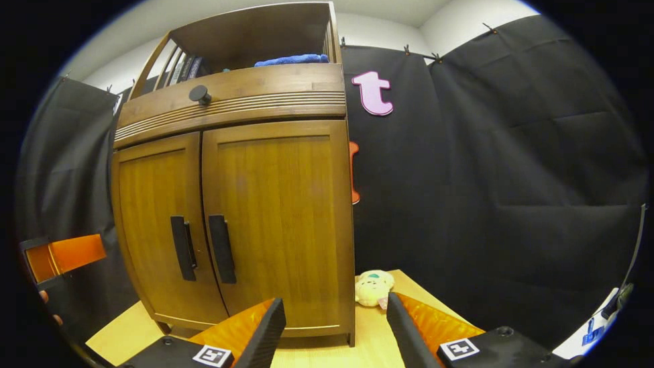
What distance separates the spot at (x=298, y=182) from the small plush toy @ (x=373, y=289)? 566 mm.
Next, the distance between the spot at (x=392, y=227) and the spot at (x=241, y=105). 913 mm.
Where along the depth axis is the small plush toy @ (x=373, y=289), counting from the camera? 677 mm.
Compute the norm of the vector from the spot at (x=406, y=207) to the spot at (x=259, y=65). 934 mm.
between the spot at (x=241, y=105) and the spot at (x=392, y=227) which is further from camera The spot at (x=392, y=227).
Please compare the spot at (x=487, y=224) and the spot at (x=455, y=121) and say which is nearer to the camera. The spot at (x=487, y=224).
how far is it the spot at (x=455, y=121) to the spot at (x=487, y=224) 613 mm.
I need to know which is nearer the camera, the spot at (x=406, y=207) or the spot at (x=259, y=65). The spot at (x=259, y=65).
